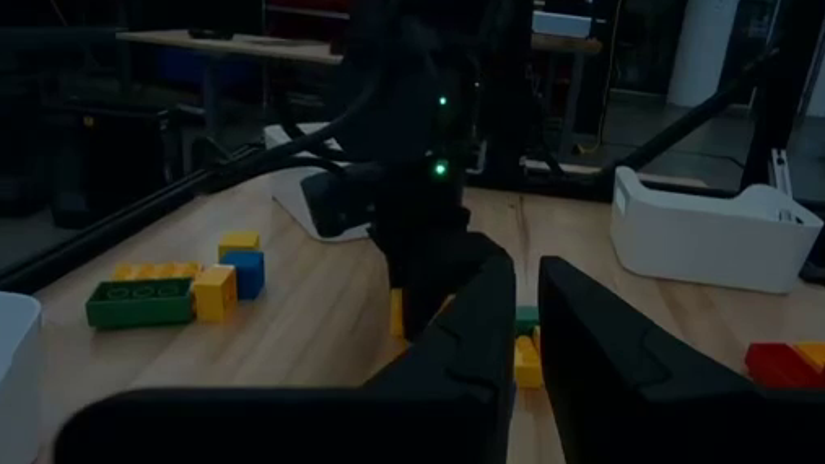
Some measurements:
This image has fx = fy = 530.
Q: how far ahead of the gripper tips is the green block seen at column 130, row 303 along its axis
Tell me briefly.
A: Estimated 22.5 cm.
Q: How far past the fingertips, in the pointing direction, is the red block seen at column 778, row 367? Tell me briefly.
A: 22.0 cm from the fingertips.
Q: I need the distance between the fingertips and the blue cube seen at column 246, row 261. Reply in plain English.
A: Around 38.2 cm to the blue cube seen at column 246, row 261.
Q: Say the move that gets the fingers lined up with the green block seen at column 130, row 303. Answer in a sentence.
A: The move is 26.2 cm to the left and 14.4 cm down.
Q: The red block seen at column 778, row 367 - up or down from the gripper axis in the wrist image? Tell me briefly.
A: Down, as the camera sees it.
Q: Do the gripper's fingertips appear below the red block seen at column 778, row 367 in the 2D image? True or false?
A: False.
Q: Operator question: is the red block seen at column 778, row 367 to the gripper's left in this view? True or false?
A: false
